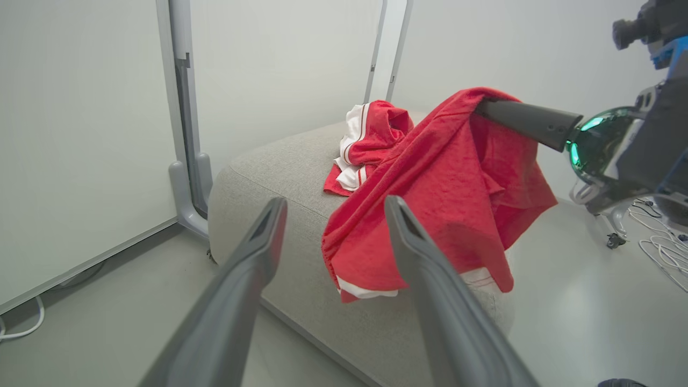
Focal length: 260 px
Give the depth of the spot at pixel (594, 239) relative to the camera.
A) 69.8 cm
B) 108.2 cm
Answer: B)
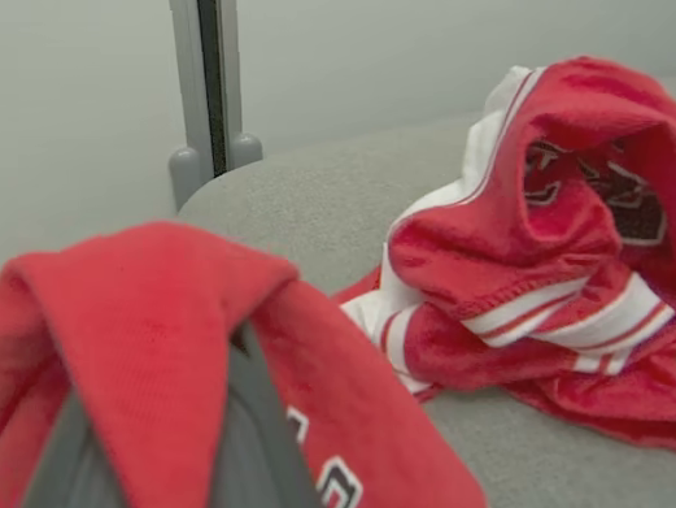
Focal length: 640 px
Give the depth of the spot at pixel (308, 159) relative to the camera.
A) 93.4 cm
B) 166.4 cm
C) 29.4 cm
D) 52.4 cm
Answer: D)
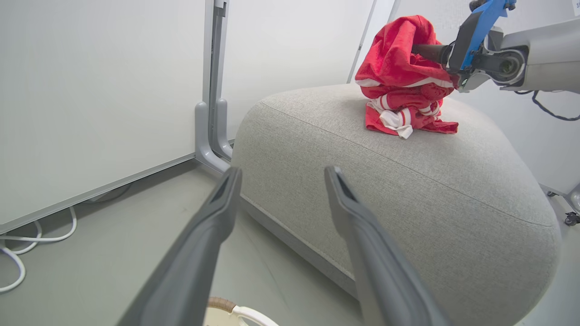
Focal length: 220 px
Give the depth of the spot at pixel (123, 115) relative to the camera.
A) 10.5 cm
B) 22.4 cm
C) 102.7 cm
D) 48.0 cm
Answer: D)
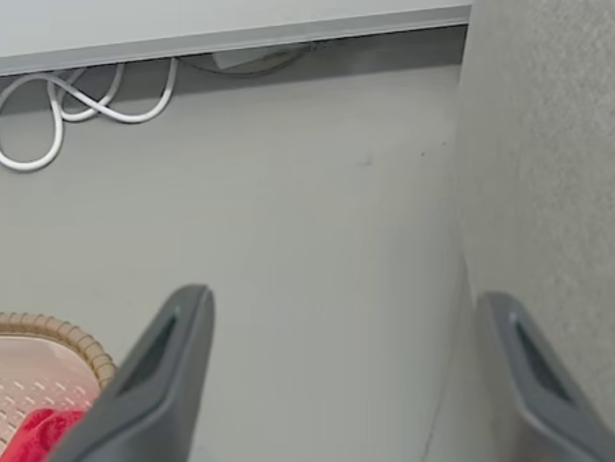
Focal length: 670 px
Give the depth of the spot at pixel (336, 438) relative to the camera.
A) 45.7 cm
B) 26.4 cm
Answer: A)
